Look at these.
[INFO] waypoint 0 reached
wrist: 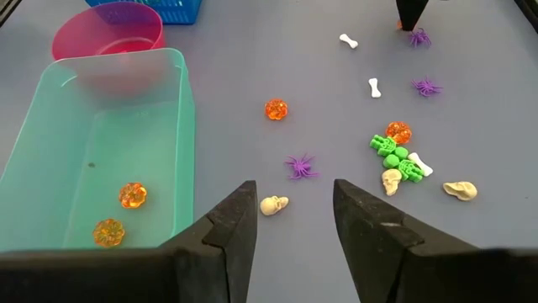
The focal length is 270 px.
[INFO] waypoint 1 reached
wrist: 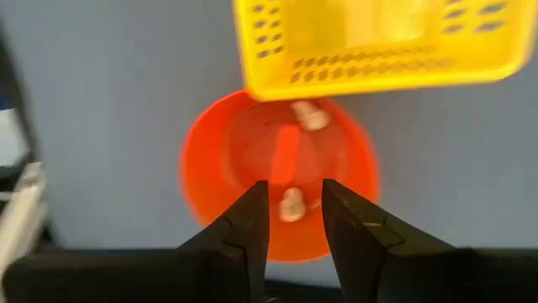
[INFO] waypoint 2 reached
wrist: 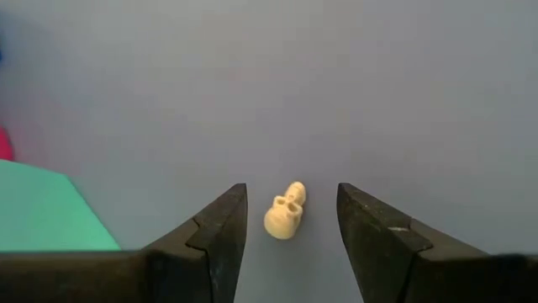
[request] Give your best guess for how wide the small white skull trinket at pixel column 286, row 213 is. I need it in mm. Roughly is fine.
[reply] Roughly 14mm.
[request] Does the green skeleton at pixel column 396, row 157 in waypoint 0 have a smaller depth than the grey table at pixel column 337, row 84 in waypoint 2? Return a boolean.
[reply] False
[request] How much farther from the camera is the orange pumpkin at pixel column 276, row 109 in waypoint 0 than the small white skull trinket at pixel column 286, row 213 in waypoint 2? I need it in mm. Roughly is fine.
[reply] 173mm.
